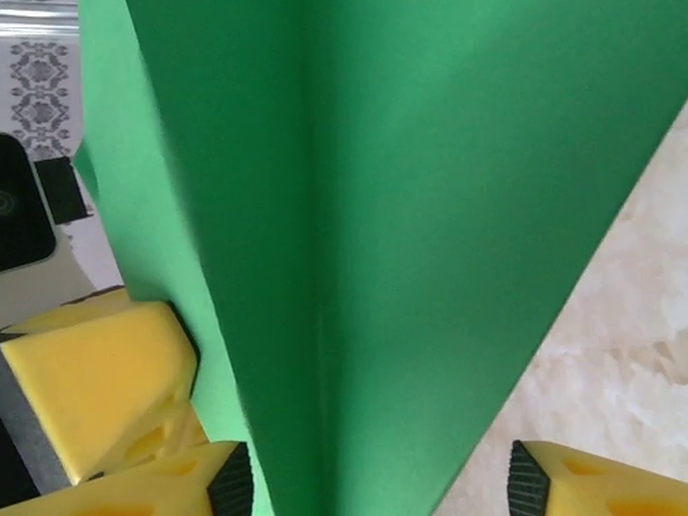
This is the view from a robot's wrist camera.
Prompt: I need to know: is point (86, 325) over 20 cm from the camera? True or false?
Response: false

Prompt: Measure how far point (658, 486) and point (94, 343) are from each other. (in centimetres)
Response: 10

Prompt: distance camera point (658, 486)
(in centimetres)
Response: 7

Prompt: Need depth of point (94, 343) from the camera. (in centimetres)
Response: 11

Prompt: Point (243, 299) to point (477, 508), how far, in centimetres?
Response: 49

